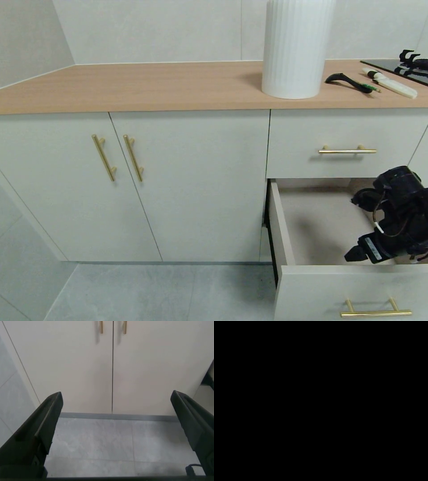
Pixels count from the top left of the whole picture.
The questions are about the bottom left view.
Query: If you measured from the camera, how much farther would the spot at pixel (x=75, y=399) be than the white cabinet doors seen at (x=110, y=361)?
Result: Roughly 158 millimetres.
Query: If you measured from the camera, how much farther would the spot at pixel (x=144, y=425) be than the spot at pixel (x=203, y=404)?
Result: Roughly 134 millimetres.
Query: If you measured from the camera, how much farther would the spot at pixel (x=137, y=393) be than the spot at pixel (x=1, y=416)?
Result: Roughly 162 millimetres.
